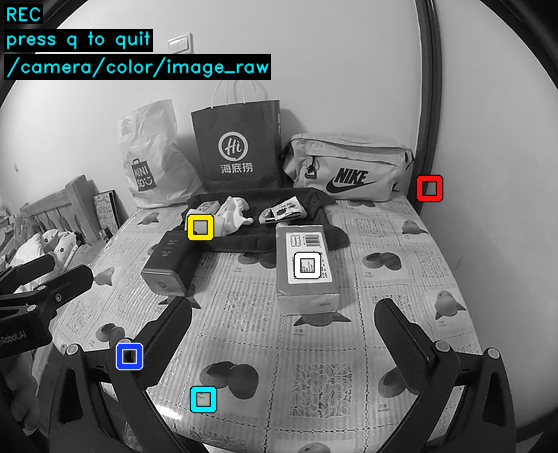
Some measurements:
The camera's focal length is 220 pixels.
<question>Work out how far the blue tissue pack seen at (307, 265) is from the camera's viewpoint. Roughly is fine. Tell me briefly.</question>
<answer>Around 328mm.</answer>
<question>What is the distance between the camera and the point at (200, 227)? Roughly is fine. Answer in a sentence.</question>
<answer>It's 417mm away.</answer>
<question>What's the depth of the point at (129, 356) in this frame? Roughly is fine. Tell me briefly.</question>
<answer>Close to 57mm.</answer>
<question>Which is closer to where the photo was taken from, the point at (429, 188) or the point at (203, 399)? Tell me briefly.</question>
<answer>Going with the point at (203, 399).</answer>
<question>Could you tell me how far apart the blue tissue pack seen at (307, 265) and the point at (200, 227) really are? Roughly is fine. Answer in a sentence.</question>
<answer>They're about 234mm apart.</answer>
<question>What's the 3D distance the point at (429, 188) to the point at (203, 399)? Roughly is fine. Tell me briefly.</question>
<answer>Straight line: 847mm.</answer>
